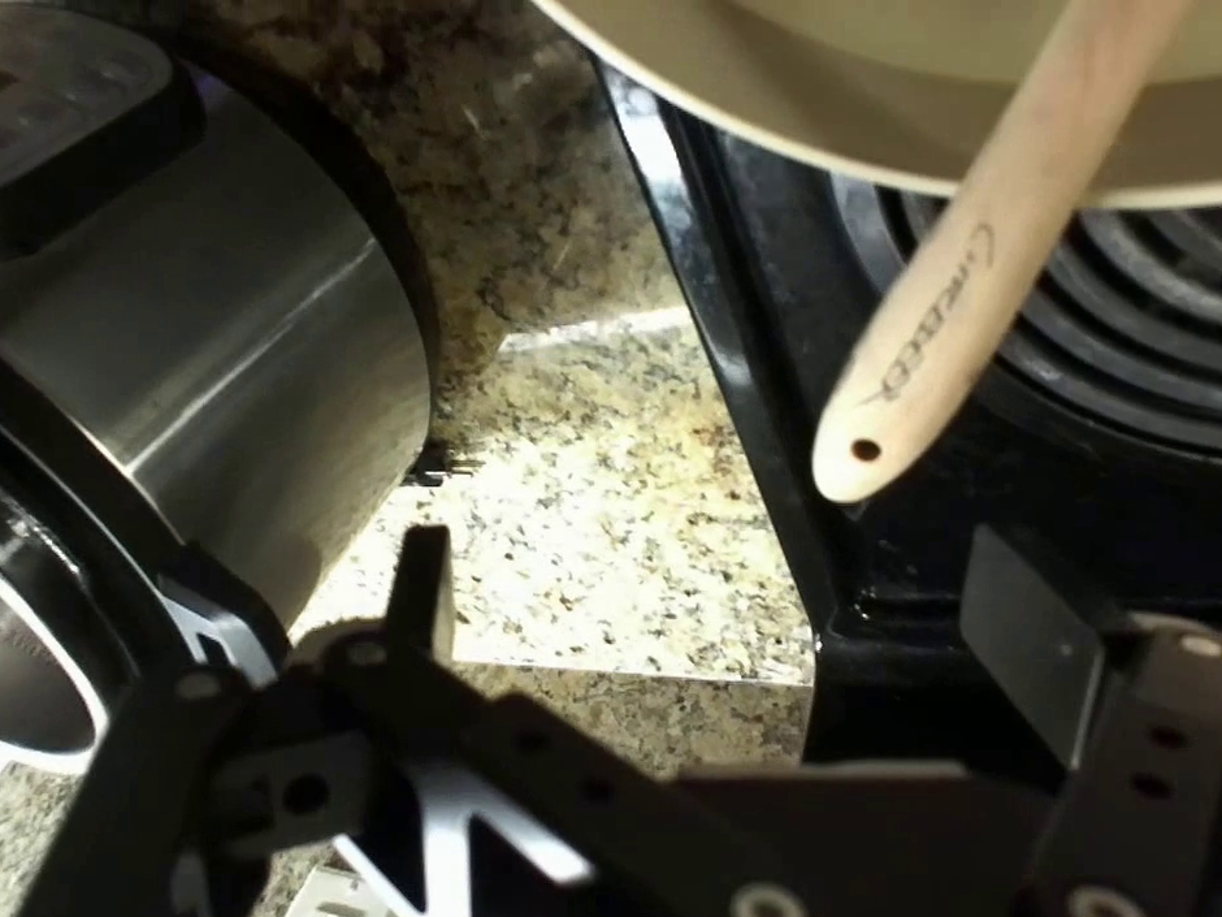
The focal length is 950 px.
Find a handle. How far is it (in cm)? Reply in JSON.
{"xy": [945, 314], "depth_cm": 16.8}
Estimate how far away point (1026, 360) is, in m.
0.25
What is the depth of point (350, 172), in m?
0.35
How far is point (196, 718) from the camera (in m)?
0.10
